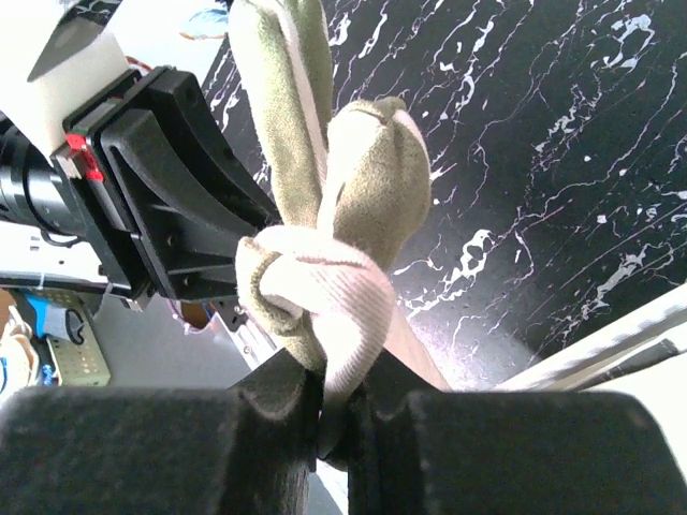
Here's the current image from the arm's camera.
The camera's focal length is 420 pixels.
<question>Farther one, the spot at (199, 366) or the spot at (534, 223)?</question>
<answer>the spot at (199, 366)</answer>
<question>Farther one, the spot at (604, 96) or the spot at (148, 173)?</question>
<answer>the spot at (604, 96)</answer>
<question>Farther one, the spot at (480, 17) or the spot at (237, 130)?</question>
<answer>the spot at (237, 130)</answer>
